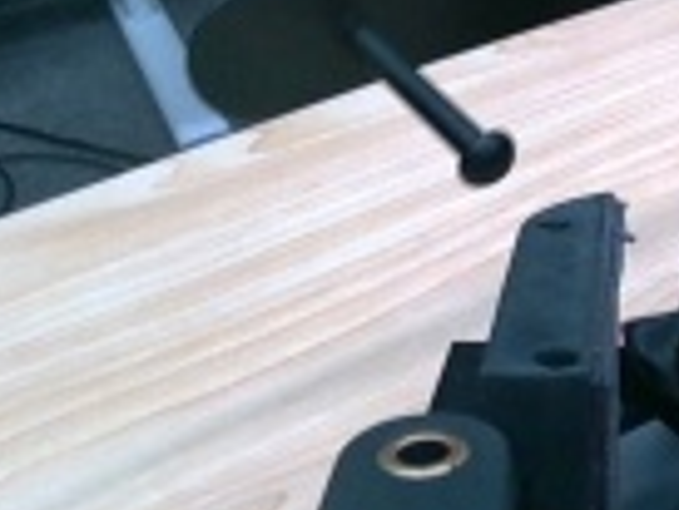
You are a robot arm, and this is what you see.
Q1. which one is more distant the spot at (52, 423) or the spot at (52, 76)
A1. That's the spot at (52, 76).

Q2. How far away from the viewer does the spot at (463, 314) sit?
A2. About 15in.

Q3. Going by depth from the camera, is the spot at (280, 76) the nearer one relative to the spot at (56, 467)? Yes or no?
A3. yes

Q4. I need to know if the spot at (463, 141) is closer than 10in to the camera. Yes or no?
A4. yes

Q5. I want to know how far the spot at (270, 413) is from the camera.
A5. The spot at (270, 413) sits about 14in away.

